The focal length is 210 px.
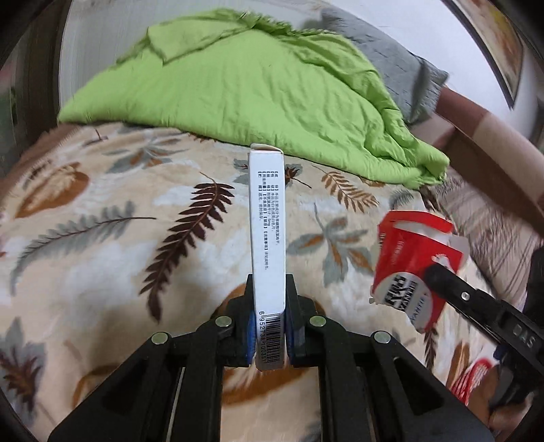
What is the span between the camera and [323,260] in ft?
0.913

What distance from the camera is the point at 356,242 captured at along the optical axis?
12.78 inches

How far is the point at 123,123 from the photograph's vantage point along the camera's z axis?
370mm

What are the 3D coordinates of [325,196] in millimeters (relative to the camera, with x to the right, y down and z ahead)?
(107, -59, 395)

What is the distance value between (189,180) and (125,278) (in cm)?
18.9

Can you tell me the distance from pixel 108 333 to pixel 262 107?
52.3 cm

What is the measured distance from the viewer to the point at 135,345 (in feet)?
0.430

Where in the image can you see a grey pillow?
(391, 65)

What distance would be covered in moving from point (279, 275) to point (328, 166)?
0.481 metres

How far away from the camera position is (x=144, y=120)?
374mm

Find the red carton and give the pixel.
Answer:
(413,258)

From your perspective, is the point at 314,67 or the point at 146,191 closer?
the point at 146,191

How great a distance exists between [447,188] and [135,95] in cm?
101.7

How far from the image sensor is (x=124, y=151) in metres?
0.311

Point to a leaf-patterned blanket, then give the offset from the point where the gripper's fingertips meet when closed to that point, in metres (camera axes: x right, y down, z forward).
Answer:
(136, 238), offset (-0.157, -0.021, 0.078)

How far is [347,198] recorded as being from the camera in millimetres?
422

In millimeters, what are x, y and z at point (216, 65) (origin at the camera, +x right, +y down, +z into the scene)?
(-136, -402, 394)

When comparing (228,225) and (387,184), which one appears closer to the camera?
(228,225)

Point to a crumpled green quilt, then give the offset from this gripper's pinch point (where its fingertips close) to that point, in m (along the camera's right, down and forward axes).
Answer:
(255, 88), offset (-0.039, -0.383, 0.316)

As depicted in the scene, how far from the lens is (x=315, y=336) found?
7.3cm

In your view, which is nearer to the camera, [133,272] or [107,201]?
[133,272]

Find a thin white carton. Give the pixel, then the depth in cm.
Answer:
[267, 231], 8.2 cm
